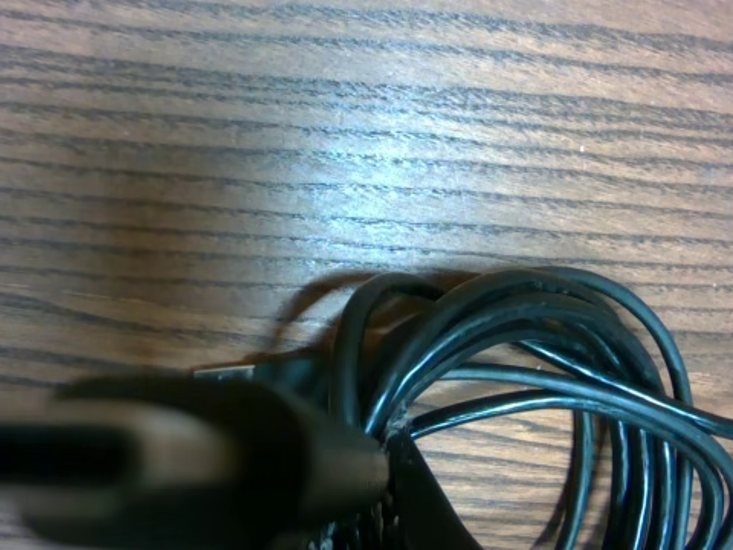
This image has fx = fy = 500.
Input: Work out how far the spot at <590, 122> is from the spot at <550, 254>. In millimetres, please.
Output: I get 36 mm.
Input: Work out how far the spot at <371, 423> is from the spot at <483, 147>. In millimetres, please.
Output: I get 71 mm.
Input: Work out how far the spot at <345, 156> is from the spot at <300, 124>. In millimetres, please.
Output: I get 12 mm.
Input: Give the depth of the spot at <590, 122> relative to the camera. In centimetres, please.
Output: Close to 12.8 cm.
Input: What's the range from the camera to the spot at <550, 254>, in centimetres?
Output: Roughly 12.9 cm.
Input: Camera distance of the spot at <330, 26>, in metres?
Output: Around 0.110 m.
